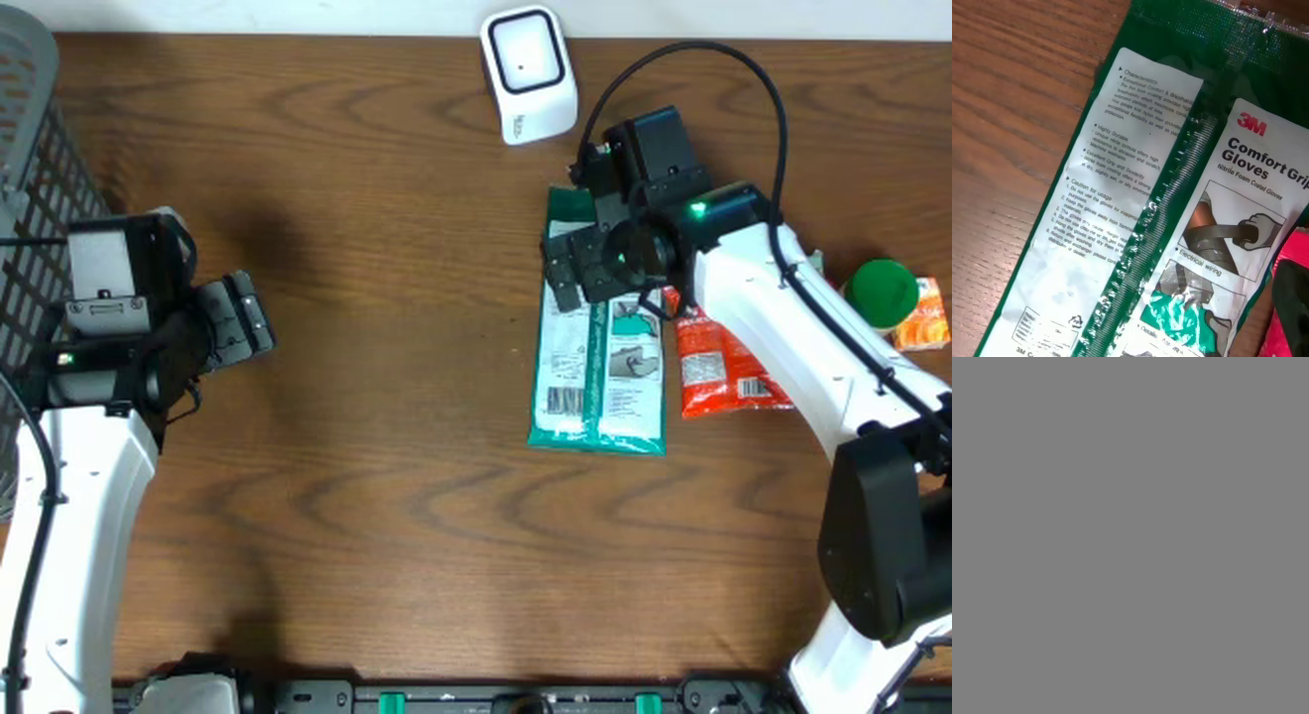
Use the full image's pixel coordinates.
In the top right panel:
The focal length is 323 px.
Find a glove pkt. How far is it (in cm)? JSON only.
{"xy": [1185, 200], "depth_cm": 16.9}
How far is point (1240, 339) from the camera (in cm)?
18.7
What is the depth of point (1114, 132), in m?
0.175
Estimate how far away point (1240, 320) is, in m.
0.174
